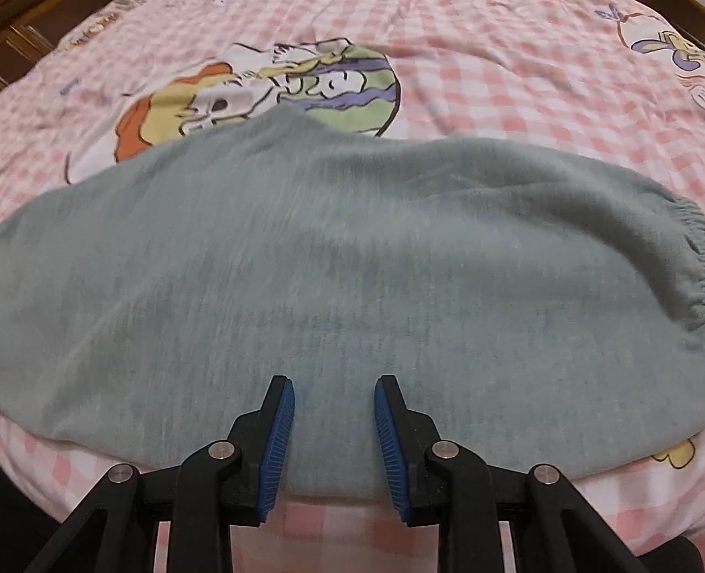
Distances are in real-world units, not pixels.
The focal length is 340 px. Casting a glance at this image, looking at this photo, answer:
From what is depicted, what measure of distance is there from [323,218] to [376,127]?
0.303 feet

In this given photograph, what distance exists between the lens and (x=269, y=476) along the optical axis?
0.074 meters

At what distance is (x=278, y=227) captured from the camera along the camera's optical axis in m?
0.158

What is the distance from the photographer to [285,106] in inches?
7.96

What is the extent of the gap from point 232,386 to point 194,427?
2.5cm

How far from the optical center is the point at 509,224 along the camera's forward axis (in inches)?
5.85

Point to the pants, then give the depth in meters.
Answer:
(336,269), 0.147 meters

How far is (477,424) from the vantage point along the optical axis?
117mm

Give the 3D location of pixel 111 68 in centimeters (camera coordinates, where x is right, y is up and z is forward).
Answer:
(-36.5, 34.3, 34.6)

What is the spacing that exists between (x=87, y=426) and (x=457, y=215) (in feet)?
0.695

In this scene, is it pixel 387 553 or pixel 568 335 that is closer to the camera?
pixel 387 553

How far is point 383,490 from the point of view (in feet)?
0.374

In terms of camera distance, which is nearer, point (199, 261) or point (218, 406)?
point (218, 406)

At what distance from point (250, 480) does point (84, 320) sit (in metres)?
0.143

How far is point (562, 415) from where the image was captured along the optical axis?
0.112 meters

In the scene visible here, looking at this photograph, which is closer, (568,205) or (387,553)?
(387,553)

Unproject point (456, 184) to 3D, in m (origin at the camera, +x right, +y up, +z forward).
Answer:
(0.053, 0.052, 0.162)

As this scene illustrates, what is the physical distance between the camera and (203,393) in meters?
0.126
